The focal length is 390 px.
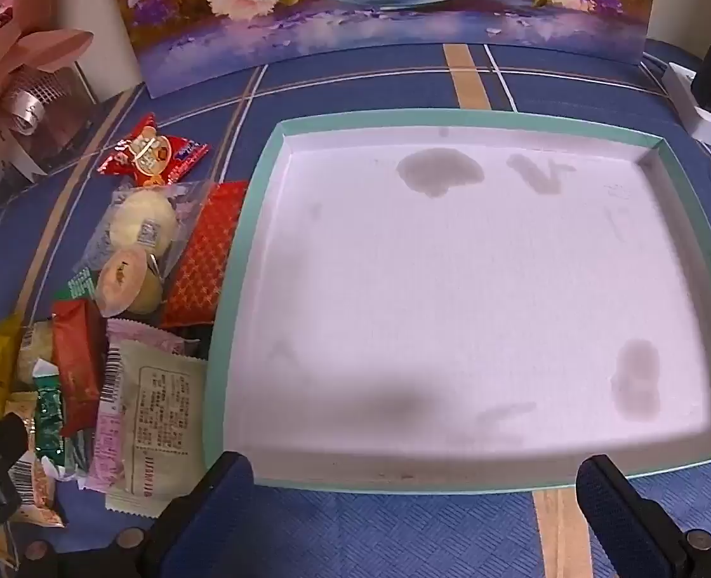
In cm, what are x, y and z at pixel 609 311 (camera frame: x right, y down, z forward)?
(14.2, 0.9, 18.7)

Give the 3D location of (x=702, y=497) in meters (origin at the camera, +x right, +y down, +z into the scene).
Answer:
(0.187, 0.109, 0.125)

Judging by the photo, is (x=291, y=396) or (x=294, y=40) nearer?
(x=291, y=396)

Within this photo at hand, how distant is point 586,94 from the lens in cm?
28.9

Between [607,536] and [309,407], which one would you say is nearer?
[607,536]

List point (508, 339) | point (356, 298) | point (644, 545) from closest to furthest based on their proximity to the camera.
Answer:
point (644, 545) < point (508, 339) < point (356, 298)

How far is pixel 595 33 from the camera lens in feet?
0.999

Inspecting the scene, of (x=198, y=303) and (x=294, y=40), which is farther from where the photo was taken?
(x=294, y=40)

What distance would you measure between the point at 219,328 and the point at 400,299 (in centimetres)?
9.8

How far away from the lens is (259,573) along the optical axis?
0.155 m

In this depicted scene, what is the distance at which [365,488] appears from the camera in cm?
15.7

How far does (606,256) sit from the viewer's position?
20.3cm

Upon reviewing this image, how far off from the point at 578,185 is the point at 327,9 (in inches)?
12.01

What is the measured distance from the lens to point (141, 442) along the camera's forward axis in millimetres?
155

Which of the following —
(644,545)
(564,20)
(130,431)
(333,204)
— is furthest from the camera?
(564,20)

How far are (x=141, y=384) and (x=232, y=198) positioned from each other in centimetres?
15.0

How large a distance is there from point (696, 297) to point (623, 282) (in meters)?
0.060

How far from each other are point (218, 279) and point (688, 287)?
0.298 m

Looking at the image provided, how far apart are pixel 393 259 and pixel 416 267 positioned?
14 mm

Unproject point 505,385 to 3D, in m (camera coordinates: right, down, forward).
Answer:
(0.074, 0.047, 0.179)

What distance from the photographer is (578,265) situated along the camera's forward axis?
8.01 inches

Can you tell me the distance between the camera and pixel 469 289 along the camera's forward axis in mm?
207

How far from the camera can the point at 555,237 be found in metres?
0.215
